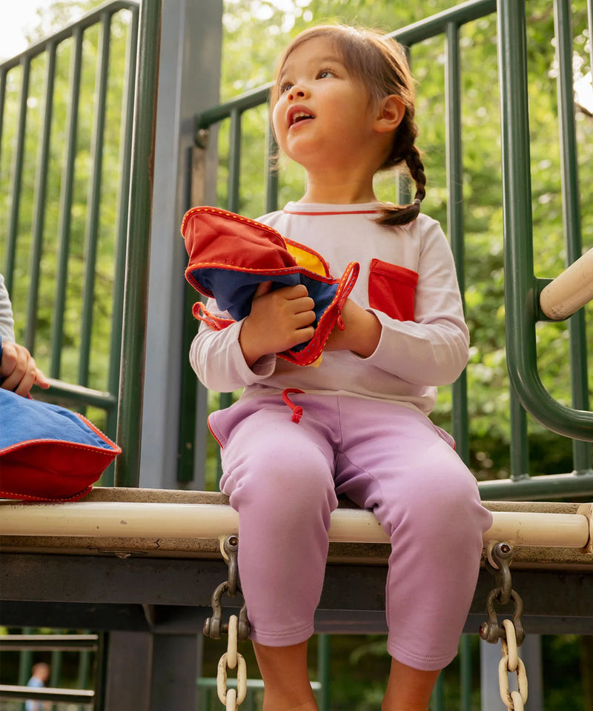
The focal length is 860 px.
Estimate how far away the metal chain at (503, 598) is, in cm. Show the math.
Opposite edges: (504, 542), (495, 643)
Physical size ≈ 11.7 cm
Size in pixels = √((504 - 495)² + (643 - 542)²) = 101 px
Distance from the camera = focal length · physical size / size in pixels = 860 · 11.7 / 101 = 99.6 cm
